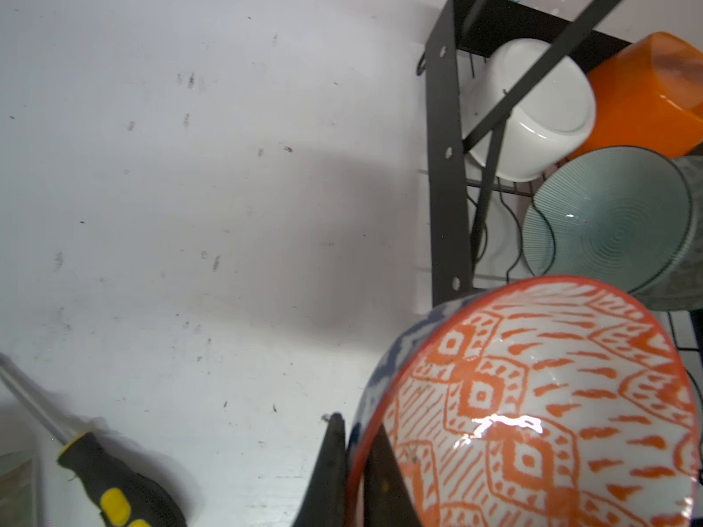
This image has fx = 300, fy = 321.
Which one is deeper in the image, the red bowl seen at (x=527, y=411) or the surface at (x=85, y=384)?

The surface at (x=85, y=384).

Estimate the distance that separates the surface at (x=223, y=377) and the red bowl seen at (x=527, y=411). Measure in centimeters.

18.2 centimeters.

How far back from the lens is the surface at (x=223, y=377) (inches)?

8.2 inches.

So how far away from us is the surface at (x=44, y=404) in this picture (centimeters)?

18.1 centimeters.

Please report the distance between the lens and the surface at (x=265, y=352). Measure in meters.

0.217 meters.

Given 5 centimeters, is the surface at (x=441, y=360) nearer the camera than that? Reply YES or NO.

NO.

